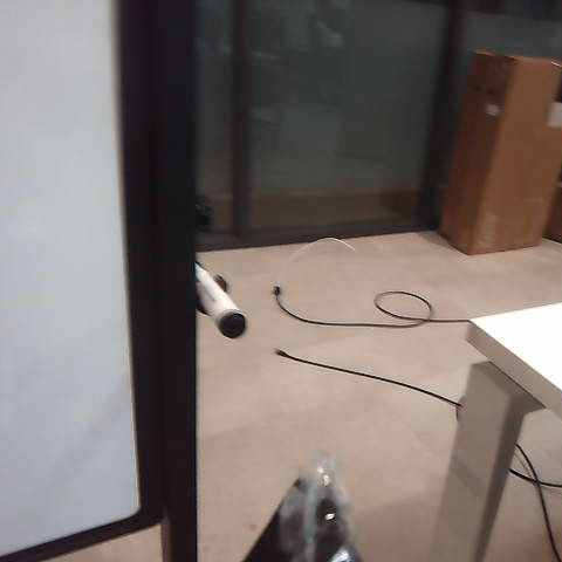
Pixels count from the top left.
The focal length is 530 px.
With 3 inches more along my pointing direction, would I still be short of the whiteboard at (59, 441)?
yes

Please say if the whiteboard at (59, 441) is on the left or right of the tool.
left

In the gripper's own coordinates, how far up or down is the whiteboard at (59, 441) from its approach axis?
down 6.7 inches

